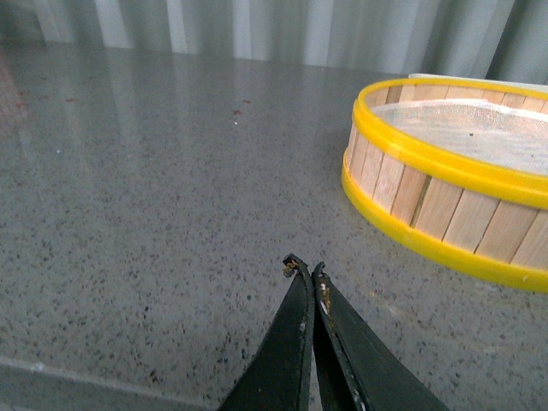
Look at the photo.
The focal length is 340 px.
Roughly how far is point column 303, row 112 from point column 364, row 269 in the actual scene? Roughly 29.2 cm.
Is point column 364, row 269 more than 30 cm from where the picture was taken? no
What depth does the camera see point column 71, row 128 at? 35.8 cm from the camera.
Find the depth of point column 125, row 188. About 26.1 cm from the camera.
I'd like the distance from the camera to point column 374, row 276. The camera is 19.5 cm from point column 374, row 276.
